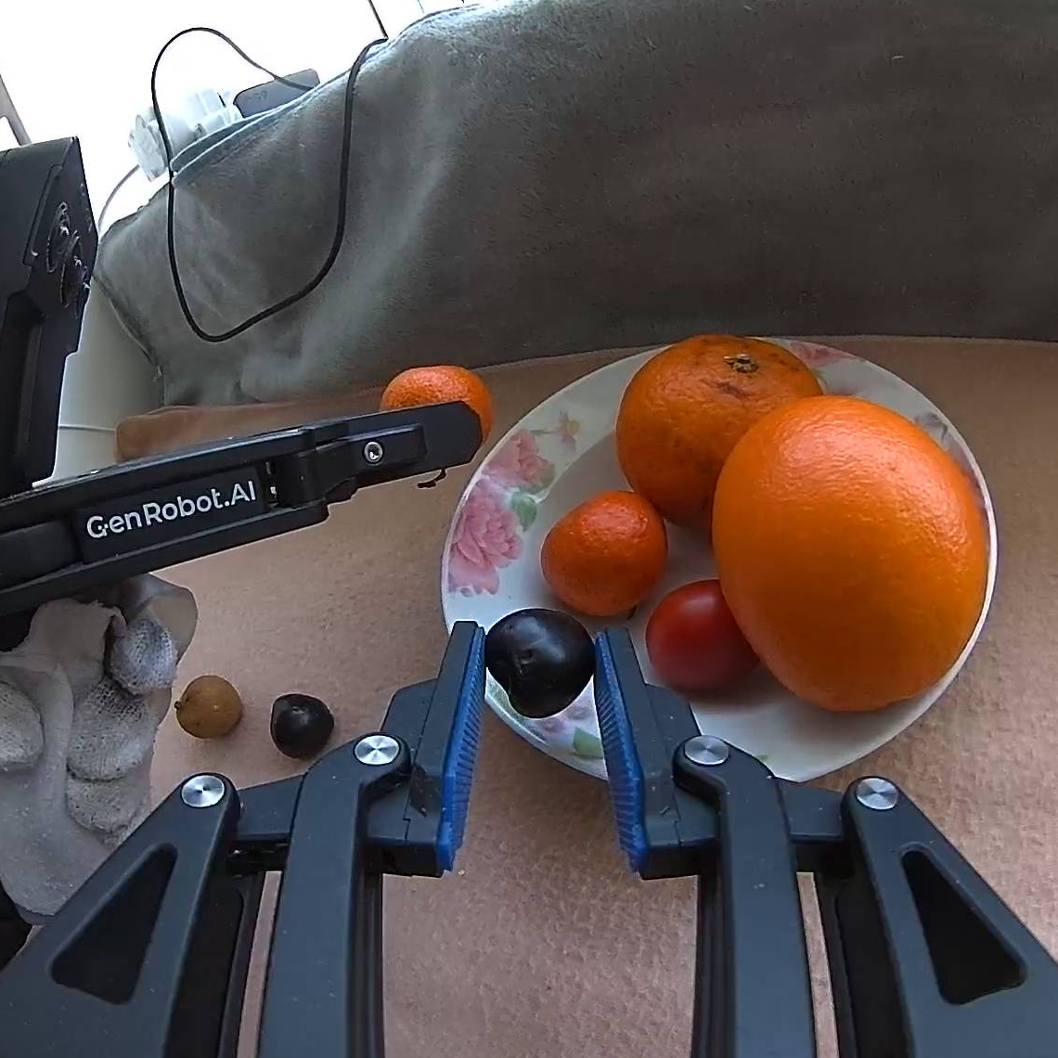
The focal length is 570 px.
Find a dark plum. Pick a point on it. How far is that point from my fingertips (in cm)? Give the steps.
Where the fingertips would meet: pixel (537, 654), depth ≈ 12.9 cm
Dark plum: pixel (539, 661), depth ≈ 11.5 cm
Ahead = object depth − fingertip depth = 11.5 − 12.9 = -1.4 cm
Right of the fingertips ≈ 0.0 cm
Down from the fingertips ≈ -0.3 cm
Distance = √(ahead² + right² + down²) = √((-1.4)² + 0.0² + (-0.3)²) = 1.4 cm
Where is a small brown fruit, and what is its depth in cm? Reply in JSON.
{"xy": [210, 707], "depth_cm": 19.8}
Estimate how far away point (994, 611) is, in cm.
13.4
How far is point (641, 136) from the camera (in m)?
0.184
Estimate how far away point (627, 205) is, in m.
0.207
